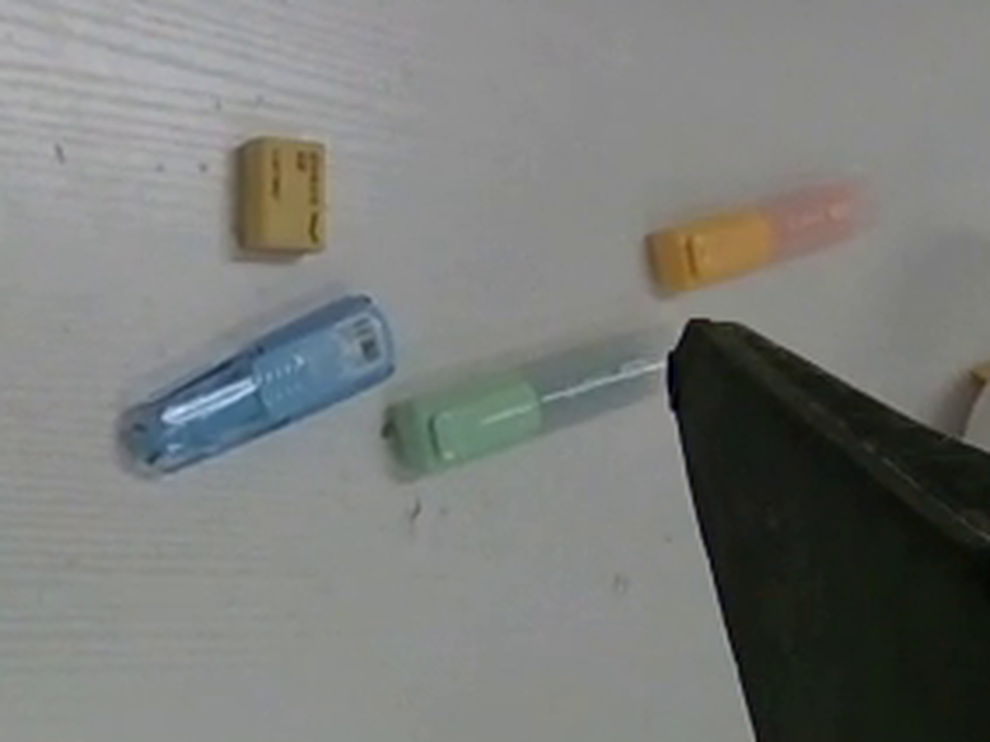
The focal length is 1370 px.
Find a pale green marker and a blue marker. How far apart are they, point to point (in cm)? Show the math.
Pale green marker: at (491, 414), depth ≈ 41.9 cm
Blue marker: at (327, 355), depth ≈ 39.3 cm
Gap across the image ≈ 5.5 cm
Depth gap = 41.9 - 39.3 = 2.6 cm
Distance = √(gap across the image² + depth gap²) = √(5.5² + 2.6²) = 6.1 cm
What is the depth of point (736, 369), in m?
0.13
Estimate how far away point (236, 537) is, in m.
0.39
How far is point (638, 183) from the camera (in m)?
0.48
